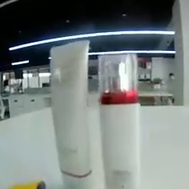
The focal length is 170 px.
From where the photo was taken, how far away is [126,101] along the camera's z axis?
0.158m

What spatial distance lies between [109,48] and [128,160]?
16.015 feet

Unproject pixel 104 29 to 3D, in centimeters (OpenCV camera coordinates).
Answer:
(20.0, -182.6, 459.7)

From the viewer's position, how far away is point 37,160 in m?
0.309

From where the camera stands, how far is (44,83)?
476.7cm

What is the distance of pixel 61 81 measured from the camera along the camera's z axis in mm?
183

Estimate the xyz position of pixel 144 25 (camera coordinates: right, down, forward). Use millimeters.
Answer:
(1243, -1864, 4228)

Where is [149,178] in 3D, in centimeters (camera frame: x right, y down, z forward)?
(7.5, 12.3, 22.0)

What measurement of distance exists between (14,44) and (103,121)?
5683mm

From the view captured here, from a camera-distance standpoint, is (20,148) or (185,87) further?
(185,87)

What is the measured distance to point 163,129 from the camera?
48.0 cm

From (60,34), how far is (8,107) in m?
2.623

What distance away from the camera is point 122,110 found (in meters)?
0.158

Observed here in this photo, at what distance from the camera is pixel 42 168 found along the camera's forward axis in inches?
10.97

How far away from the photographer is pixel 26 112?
2830mm

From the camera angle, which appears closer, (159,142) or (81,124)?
(81,124)

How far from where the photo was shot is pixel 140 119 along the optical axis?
2.113 feet

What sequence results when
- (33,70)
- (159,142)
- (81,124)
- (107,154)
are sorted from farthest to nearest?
(33,70) → (159,142) → (81,124) → (107,154)

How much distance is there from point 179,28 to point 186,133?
2675 millimetres

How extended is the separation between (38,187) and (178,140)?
1.186 ft

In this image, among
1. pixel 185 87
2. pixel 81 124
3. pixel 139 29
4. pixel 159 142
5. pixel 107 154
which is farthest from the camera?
pixel 139 29

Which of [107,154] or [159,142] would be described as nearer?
[107,154]

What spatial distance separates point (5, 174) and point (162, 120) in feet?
1.775
